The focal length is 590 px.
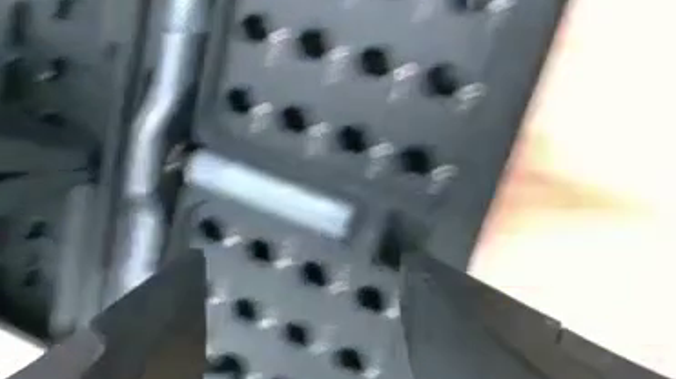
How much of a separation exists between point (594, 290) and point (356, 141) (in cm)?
6.5

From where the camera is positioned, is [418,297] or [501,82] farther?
[501,82]

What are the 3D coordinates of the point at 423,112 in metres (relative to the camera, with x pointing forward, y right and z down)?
(0.138, 0.019, -0.018)

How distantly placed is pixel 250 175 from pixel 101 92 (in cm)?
5.0

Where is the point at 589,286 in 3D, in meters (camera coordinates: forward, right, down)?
(0.146, 0.058, 0.023)

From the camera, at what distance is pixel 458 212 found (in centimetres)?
14.1

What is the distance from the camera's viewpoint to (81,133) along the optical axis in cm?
16.6

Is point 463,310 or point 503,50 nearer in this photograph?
point 463,310

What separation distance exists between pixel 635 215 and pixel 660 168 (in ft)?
0.038

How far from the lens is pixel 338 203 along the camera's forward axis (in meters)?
0.150

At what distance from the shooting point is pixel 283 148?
15.1 centimetres

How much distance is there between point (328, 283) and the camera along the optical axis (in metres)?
0.159

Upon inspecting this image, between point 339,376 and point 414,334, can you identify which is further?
point 339,376

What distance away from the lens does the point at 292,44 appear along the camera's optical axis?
0.144 metres

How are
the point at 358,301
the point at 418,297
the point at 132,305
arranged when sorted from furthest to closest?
1. the point at 358,301
2. the point at 418,297
3. the point at 132,305

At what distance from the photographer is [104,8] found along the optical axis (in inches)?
6.03

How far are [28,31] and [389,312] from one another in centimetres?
13.1

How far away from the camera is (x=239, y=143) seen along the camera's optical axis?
0.501ft

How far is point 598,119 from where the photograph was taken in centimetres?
13.7

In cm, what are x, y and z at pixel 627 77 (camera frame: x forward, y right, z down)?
(13.3, 6.1, -2.4)

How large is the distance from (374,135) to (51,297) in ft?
0.402

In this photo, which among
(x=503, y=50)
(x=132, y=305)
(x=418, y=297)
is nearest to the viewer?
(x=132, y=305)

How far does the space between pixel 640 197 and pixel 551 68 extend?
3.4cm
